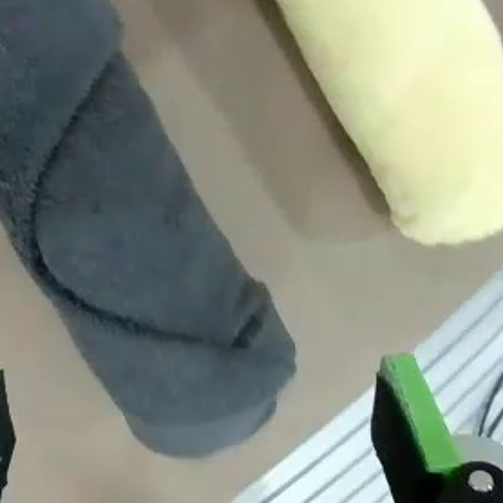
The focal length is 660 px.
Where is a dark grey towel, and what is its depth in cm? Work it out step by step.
Location: (91, 203)
Edge pixels: (19, 254), (179, 159)
Size in pixels = sqrt((179 - 19)**2 + (254 - 159)**2) = 186 px
Physical size ~ 6.9 cm
Distance = focal length * physical size / size in pixels = 660 * 6.9 / 186 = 24.5 cm
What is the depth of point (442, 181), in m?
0.282
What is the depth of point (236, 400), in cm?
24.4
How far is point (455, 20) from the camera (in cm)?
26.0
